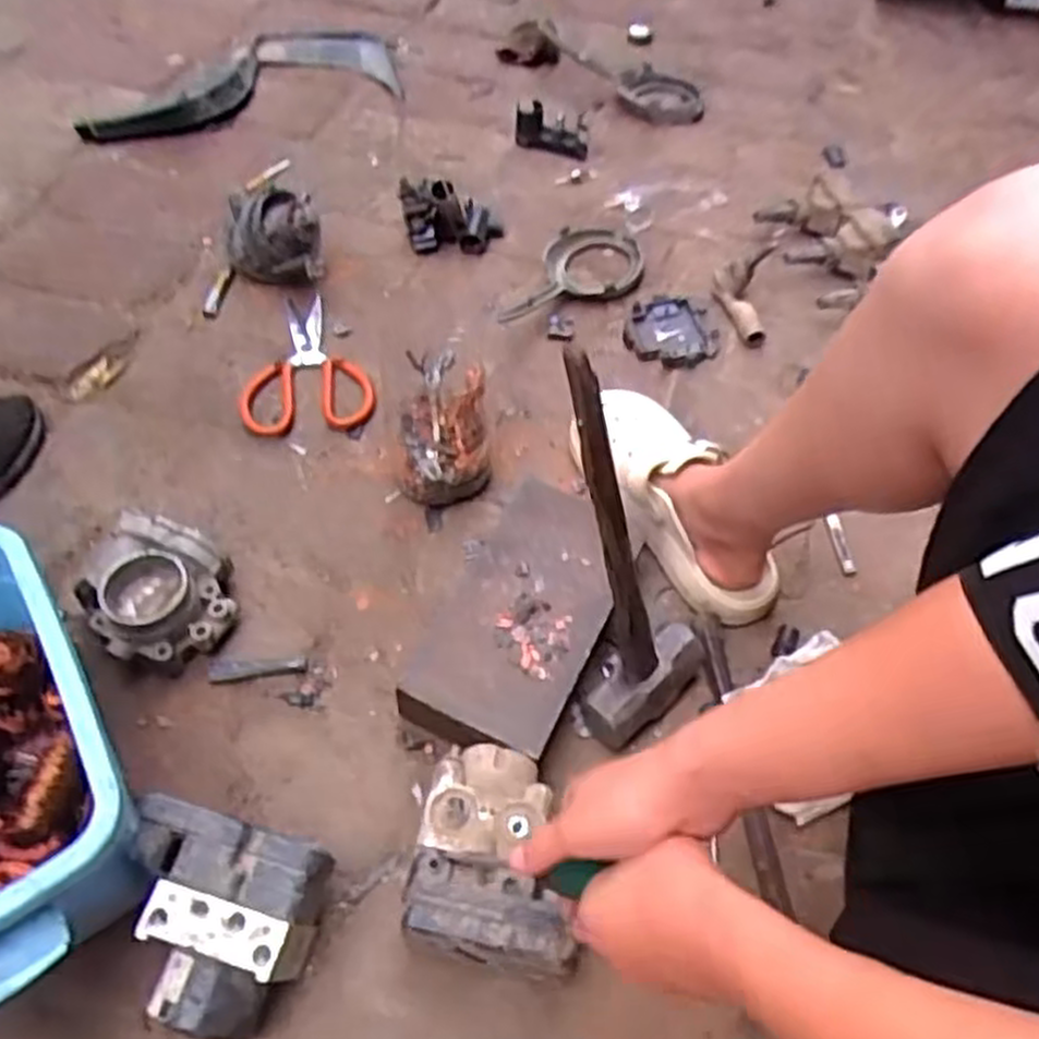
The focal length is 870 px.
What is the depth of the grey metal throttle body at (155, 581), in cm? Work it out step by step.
Edges: (75, 599), (237, 600)
True size ~ 13.4 cm
Size in the image = sqrt((237 - 75)**2 + (600 - 599)**2) = 162 px
Depth = focal length * true size / size in the image = 870 * 13.4 / 162 = 72.0 cm
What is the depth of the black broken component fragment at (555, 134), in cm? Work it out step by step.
Edges: (514, 121), (587, 138)
True size ~ 9.9 cm
Size in the image = sqrt((587 - 514)**2 + (138 - 121)**2) = 75 px
Depth = focal length * true size / size in the image = 870 * 9.9 / 75 = 114.8 cm
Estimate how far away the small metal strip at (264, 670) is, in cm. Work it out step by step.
Edges: (207, 672), (309, 668)
True size ~ 8.3 cm
Size in the image = sqrt((309 - 207)**2 + (672 - 668)**2) = 102 px
Depth = focal length * true size / size in the image = 870 * 8.3 / 102 = 70.8 cm
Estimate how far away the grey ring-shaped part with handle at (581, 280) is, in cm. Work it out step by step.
Edges: (499, 311), (641, 281)
True size ~ 16.5 cm
Size in the image = sqrt((641 - 499)**2 + (311 - 281)**2) = 145 px
Depth = focal length * true size / size in the image = 870 * 16.5 / 145 = 99.0 cm
